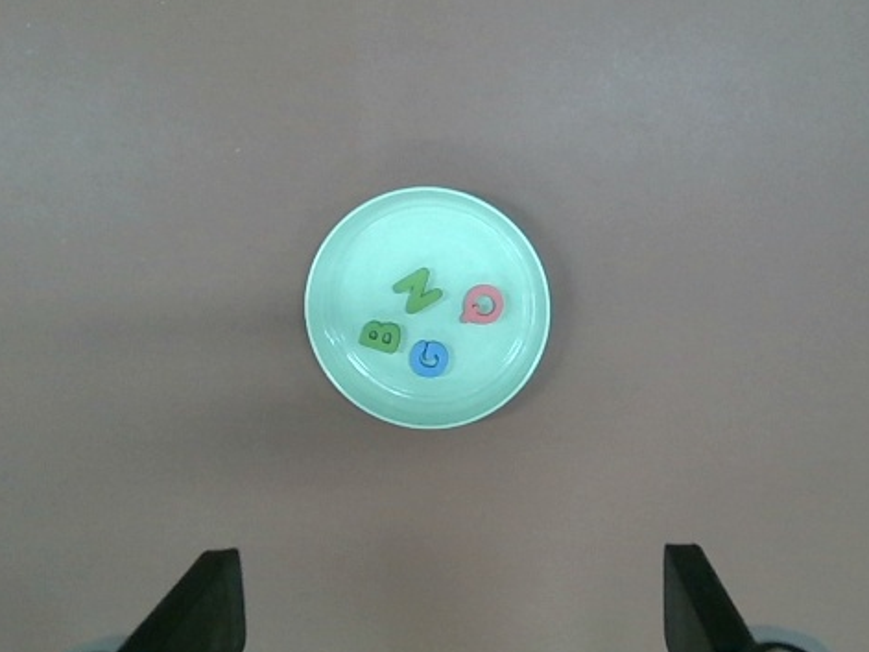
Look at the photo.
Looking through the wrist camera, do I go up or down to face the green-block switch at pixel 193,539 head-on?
no green-block switch visible
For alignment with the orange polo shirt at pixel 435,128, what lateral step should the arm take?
not in frame
